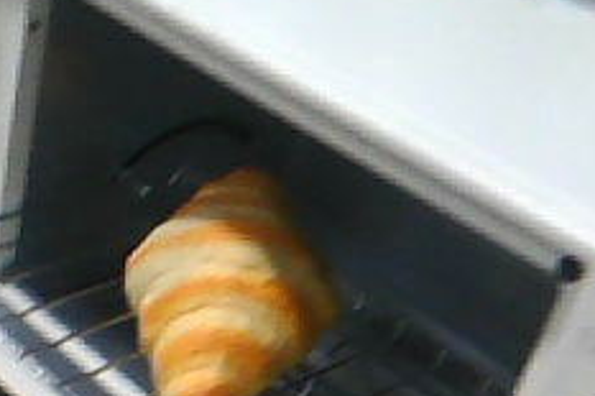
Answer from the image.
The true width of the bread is 74mm.
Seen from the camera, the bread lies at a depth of 464mm.
